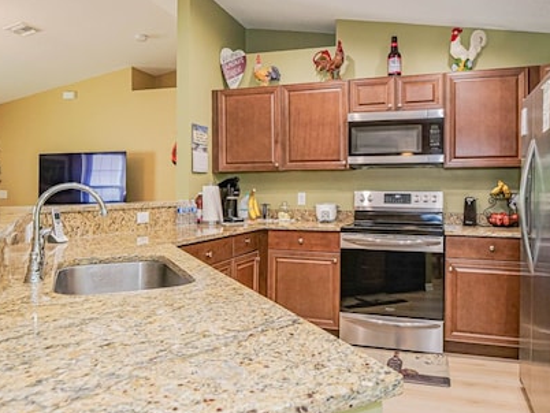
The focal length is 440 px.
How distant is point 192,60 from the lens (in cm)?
352

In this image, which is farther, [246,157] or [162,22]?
[162,22]

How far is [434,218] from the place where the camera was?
3.44 m

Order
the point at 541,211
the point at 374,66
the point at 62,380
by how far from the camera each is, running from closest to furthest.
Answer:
the point at 62,380, the point at 541,211, the point at 374,66

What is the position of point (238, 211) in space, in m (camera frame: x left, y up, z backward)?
(0.32, -0.04, -4.07)

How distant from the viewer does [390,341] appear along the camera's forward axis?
3116 mm

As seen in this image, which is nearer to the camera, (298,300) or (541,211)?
(541,211)

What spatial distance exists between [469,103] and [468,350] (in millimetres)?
1771

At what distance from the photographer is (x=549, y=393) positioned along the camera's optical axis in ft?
6.10

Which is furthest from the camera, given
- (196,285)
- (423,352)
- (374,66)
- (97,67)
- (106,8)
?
(97,67)

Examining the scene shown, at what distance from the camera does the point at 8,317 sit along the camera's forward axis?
3.53 ft

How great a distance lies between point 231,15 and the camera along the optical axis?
13.4ft

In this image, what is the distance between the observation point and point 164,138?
5.93 m

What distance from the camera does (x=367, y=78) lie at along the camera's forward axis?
351cm

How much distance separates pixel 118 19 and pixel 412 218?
11.6 feet

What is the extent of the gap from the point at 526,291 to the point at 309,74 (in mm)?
2498

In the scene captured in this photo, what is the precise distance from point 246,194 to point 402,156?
60.1 inches

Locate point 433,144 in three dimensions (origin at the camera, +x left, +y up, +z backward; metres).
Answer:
(-1.20, 0.47, -3.24)

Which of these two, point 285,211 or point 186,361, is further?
point 285,211

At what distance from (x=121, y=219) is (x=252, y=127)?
1373 millimetres

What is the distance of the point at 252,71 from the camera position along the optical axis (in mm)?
4058

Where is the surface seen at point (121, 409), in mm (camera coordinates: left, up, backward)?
(203, -270, -618)

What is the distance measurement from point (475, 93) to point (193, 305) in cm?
283
